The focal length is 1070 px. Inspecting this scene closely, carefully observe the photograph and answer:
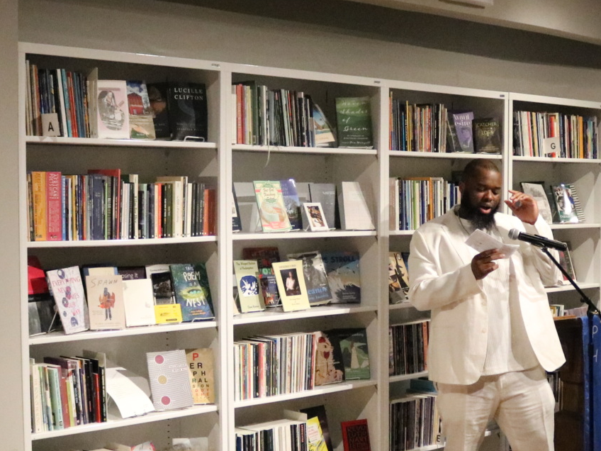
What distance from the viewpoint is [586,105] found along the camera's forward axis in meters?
6.18

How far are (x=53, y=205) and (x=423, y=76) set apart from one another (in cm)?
238

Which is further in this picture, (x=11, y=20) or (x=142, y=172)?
(x=142, y=172)

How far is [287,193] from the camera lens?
497cm

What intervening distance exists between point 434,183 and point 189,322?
1.55 meters

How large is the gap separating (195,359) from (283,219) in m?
0.74

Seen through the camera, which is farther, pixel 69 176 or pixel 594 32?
pixel 594 32

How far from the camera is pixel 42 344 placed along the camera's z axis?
4.43m

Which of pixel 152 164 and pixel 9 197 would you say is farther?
pixel 152 164

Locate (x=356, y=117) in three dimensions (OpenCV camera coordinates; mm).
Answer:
(272, -516, 5150)

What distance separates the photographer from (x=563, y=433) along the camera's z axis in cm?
546

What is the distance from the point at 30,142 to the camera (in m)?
4.31

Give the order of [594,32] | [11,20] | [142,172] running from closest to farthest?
1. [11,20]
2. [142,172]
3. [594,32]

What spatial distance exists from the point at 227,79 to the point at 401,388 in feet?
6.42

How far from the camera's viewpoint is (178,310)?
461 centimetres

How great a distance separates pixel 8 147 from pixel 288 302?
4.92 feet

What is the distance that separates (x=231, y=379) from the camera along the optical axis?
15.4 feet

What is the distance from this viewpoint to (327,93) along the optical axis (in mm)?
5291

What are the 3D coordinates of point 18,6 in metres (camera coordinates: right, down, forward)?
(-1.03, -0.81, 4.19)

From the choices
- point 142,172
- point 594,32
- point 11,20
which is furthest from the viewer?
point 594,32

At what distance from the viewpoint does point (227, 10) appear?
5017mm

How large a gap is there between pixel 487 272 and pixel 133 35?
5.97ft

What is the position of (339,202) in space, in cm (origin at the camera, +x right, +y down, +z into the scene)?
(19, -11, 516)
